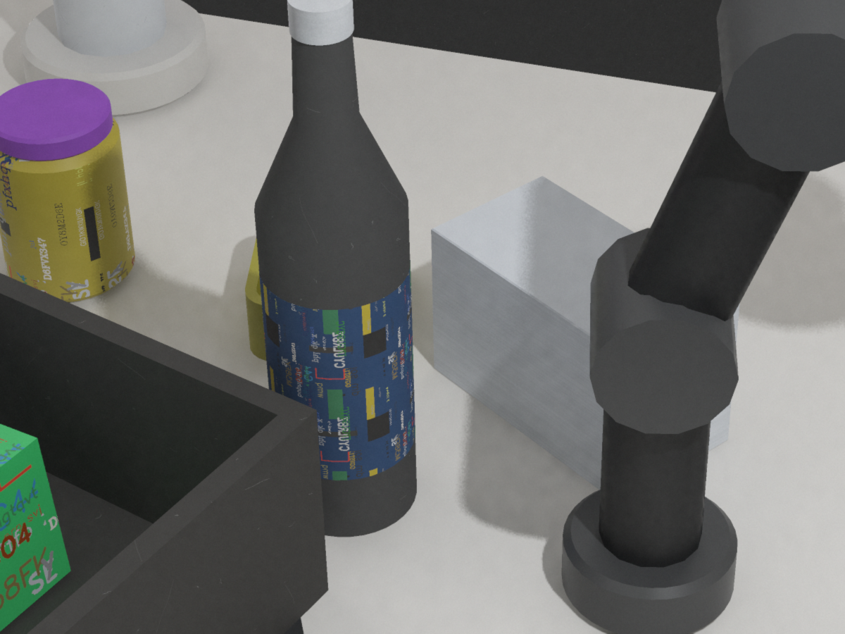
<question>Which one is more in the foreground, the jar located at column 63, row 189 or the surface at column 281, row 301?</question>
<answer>The surface at column 281, row 301.</answer>
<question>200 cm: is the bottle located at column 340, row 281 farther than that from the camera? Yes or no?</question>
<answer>No.</answer>
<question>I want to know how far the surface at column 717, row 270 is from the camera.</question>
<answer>93.4 cm.</answer>
